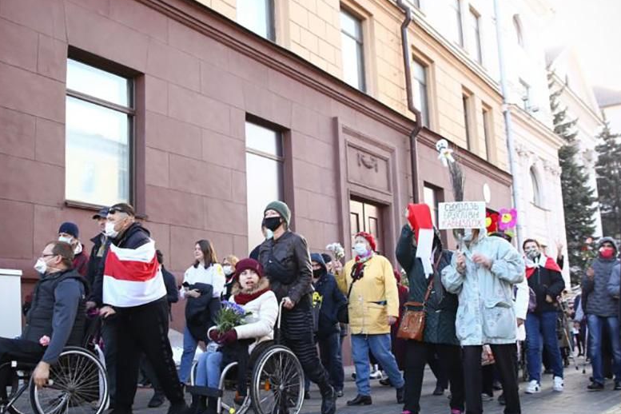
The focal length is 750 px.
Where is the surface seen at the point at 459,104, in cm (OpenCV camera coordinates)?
(480, -331, 2444)

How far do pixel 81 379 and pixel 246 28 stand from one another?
8.77m

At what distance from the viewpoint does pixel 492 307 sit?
6.54m

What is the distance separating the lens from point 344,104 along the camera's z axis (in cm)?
1695

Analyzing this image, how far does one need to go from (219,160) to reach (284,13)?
14.3 feet

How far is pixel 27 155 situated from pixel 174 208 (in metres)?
2.70

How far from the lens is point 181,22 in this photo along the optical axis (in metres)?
12.2

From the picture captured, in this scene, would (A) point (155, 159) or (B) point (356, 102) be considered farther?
(B) point (356, 102)

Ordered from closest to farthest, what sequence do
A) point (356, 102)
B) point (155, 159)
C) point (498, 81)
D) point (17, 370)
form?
point (17, 370), point (155, 159), point (356, 102), point (498, 81)

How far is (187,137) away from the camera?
12.0 meters

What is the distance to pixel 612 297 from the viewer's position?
10.1 meters

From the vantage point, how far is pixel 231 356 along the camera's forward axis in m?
6.39

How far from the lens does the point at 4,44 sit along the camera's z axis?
9350mm

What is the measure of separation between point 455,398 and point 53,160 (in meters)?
5.93

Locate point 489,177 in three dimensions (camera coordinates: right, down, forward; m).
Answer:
(6.20, -1.04, 26.34)

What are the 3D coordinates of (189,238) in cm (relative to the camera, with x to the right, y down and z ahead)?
(-192, 50, 1179)

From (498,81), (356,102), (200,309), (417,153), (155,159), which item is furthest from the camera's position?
(498,81)

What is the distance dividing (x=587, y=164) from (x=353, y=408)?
4831 centimetres

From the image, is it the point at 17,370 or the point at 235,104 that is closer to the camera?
the point at 17,370

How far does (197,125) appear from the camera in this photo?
484 inches

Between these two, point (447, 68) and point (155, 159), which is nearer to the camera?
point (155, 159)

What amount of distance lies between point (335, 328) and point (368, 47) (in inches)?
445

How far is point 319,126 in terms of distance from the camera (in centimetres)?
1595
